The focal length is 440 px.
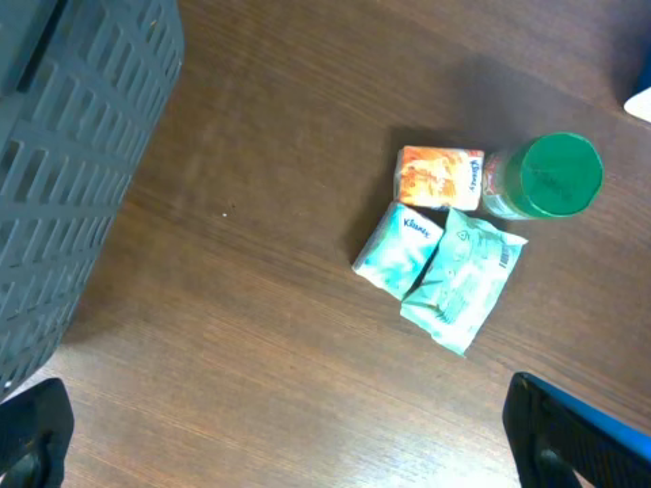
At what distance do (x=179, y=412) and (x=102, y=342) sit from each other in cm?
10.0

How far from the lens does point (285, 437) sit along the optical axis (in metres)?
0.424

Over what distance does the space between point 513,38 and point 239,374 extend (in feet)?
1.365

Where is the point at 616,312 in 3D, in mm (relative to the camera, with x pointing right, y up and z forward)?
(286, -68, 453)

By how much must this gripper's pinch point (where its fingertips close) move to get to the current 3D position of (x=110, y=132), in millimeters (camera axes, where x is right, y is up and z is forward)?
(-132, 107, 182)

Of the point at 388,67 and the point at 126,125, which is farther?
the point at 388,67

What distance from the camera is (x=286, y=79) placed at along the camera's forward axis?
41.3 centimetres

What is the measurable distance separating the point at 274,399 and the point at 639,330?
36.6 cm

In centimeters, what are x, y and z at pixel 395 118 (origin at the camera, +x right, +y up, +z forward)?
(6.5, 11.9, 42.4)

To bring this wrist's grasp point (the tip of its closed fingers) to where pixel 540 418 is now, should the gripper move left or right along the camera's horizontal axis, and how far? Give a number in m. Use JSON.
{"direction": "right", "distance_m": 0.048}

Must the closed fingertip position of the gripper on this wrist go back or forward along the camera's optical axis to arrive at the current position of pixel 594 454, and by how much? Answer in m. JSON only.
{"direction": "back", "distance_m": 0.025}

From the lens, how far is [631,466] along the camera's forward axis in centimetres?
6.5

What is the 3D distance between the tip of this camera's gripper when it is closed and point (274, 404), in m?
0.351

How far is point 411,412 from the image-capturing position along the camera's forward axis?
1.430ft

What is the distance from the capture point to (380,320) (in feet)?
1.409

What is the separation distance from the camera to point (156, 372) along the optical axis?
1.341ft

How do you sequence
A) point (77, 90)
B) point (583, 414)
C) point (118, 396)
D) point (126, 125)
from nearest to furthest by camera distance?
1. point (583, 414)
2. point (77, 90)
3. point (126, 125)
4. point (118, 396)

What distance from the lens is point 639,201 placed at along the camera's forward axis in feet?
1.481

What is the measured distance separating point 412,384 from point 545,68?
0.331 metres

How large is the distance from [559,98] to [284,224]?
292mm

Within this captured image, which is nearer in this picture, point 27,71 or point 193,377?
point 27,71

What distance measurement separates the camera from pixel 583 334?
0.450 m

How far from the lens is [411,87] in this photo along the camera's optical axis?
16.74 inches

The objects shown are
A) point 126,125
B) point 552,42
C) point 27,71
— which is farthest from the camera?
point 552,42

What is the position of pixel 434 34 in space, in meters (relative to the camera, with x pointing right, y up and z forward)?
(0.103, 0.199, 0.426)

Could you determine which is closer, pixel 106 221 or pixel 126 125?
pixel 126 125

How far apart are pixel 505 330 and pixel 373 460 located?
0.594 ft
